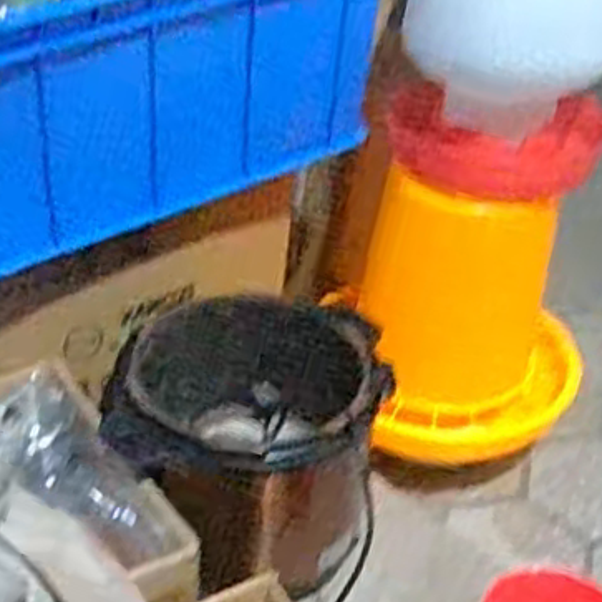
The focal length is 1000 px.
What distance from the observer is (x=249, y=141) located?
104.6cm

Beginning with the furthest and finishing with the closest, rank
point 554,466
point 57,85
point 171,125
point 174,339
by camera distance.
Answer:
point 554,466
point 174,339
point 171,125
point 57,85

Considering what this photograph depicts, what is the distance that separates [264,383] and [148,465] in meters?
0.25

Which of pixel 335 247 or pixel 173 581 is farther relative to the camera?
pixel 335 247

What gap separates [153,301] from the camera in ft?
3.59

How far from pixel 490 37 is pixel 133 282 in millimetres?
440

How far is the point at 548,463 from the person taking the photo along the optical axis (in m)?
1.32

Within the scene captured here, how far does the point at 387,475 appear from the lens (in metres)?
1.20

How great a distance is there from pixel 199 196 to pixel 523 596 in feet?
1.69

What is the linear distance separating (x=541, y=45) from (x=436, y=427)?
0.42 metres

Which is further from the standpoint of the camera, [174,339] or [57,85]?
[174,339]

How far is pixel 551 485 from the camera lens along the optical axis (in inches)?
50.78

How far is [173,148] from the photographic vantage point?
991 mm

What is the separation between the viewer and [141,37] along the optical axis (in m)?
0.91

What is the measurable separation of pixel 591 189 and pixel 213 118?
962 mm

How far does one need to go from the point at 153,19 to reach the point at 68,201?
0.581ft

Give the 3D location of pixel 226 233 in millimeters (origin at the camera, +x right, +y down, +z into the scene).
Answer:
(-86, -75, 1147)

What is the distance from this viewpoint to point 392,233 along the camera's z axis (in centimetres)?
116.1

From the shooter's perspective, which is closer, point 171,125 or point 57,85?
point 57,85

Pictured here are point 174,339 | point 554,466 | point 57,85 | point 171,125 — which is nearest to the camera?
point 57,85

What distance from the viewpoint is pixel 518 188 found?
1.13m

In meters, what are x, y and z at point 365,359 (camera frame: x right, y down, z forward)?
(0.065, 0.061, 1.045)

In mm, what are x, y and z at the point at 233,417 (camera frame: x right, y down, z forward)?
(-77, 132, 1130)
